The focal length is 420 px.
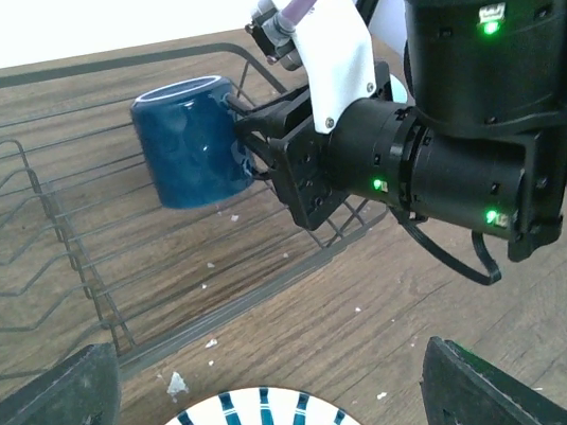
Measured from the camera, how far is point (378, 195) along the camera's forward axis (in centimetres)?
22.5

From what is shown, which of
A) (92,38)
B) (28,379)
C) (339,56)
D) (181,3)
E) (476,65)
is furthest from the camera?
(181,3)

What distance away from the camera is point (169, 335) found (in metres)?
0.332

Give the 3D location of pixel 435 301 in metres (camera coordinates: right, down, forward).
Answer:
(0.153, 0.090, 0.422)

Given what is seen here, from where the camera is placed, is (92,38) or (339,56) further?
(92,38)

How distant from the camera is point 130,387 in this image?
0.303m

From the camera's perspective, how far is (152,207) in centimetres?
41.3

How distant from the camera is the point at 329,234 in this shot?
0.444 m

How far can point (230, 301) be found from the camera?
0.348 m

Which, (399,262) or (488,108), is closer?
(488,108)

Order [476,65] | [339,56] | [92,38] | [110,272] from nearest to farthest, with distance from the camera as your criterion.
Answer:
1. [476,65]
2. [339,56]
3. [110,272]
4. [92,38]

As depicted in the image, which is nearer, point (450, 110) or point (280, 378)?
point (450, 110)

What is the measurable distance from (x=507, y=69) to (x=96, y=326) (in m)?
0.319

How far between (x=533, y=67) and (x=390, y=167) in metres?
0.077

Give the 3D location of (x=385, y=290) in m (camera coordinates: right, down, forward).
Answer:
(0.101, 0.078, 0.416)

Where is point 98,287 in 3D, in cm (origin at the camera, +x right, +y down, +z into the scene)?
(-15.8, 6.4, 34.7)

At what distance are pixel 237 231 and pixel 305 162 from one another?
198 mm

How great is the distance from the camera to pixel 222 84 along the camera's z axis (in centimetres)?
31.0

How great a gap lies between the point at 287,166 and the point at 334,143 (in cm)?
3.0

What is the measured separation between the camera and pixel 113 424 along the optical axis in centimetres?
9.2

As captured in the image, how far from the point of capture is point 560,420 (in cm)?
5.8

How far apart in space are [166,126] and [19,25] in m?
0.340

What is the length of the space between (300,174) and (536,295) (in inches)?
14.47
